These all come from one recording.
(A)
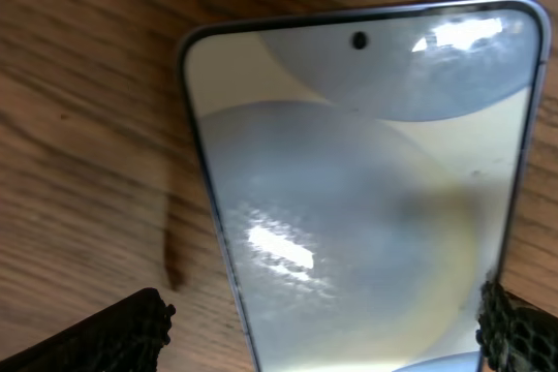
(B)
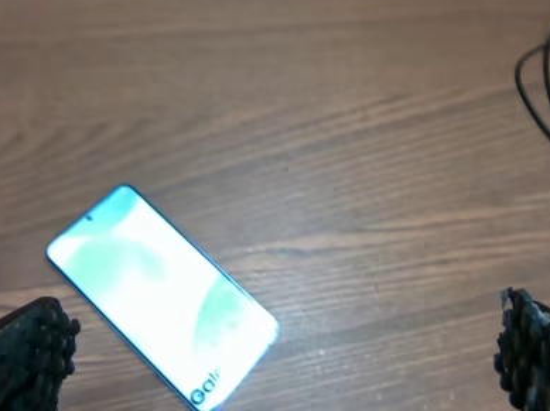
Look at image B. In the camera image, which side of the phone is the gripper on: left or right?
Right.

